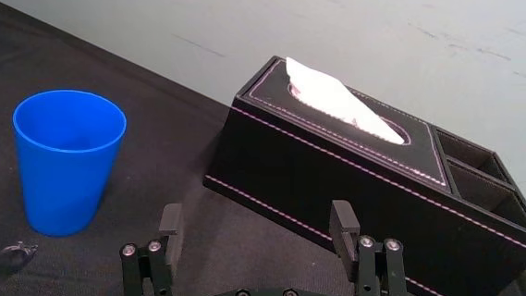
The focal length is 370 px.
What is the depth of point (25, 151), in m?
0.20
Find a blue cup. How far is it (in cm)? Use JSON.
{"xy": [68, 157], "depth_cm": 19.7}
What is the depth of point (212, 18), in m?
0.70
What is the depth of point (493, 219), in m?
0.25
